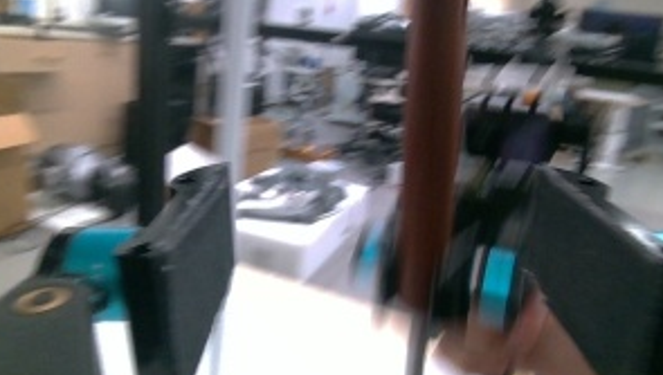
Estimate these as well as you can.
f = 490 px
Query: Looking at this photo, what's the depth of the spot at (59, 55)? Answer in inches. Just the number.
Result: 99.7
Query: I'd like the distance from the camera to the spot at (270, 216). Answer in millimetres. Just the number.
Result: 2065
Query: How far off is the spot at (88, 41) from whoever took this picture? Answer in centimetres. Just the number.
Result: 276.8
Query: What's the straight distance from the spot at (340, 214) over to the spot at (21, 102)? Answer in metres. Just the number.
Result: 1.446
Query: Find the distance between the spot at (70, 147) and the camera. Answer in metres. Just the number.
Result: 2.374
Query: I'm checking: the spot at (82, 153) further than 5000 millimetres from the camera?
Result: no
